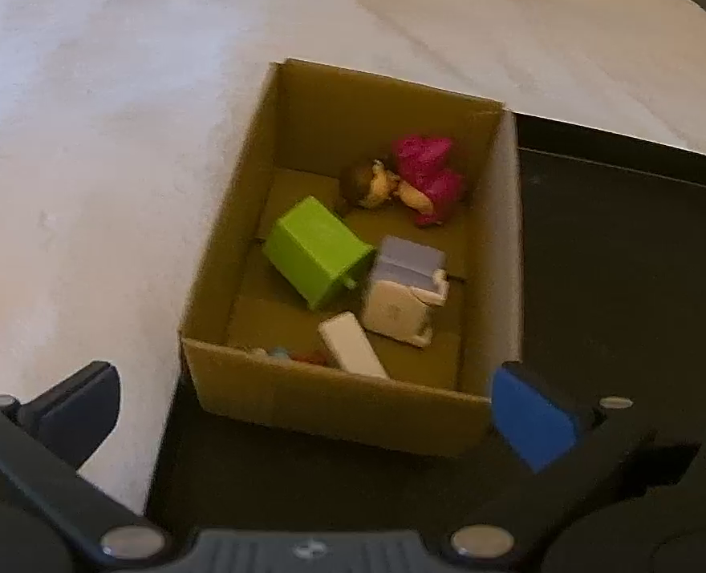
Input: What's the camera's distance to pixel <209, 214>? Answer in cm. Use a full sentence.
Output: Pixel <209, 214> appears at a camera distance of 39.5 cm.
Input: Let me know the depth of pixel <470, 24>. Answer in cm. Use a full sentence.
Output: The camera is separated from pixel <470, 24> by 57.2 cm.
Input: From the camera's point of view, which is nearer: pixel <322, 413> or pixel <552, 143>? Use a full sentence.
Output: Comparing pixel <322, 413> and pixel <552, 143>, the smaller distance from the camera belongs to pixel <322, 413>.
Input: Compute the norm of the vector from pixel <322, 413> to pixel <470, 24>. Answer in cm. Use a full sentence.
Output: The 3D distance between pixel <322, 413> and pixel <470, 24> comes to 46.5 cm.
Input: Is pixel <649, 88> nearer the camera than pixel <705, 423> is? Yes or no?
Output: No.
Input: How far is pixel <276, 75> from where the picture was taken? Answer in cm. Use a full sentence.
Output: Pixel <276, 75> appears at a camera distance of 33.7 cm.
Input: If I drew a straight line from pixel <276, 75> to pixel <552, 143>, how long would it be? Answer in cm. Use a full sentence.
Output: The actual distance between pixel <276, 75> and pixel <552, 143> is close to 23.3 cm.
